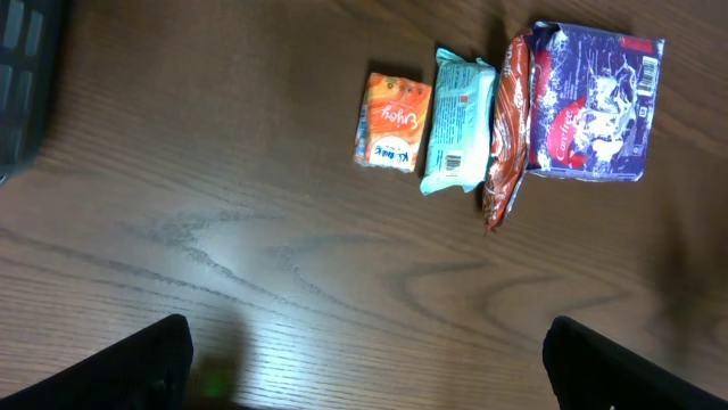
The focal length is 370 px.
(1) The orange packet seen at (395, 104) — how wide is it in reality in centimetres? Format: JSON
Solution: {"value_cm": 5.4}
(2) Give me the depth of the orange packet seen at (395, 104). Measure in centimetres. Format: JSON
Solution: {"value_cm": 30.2}
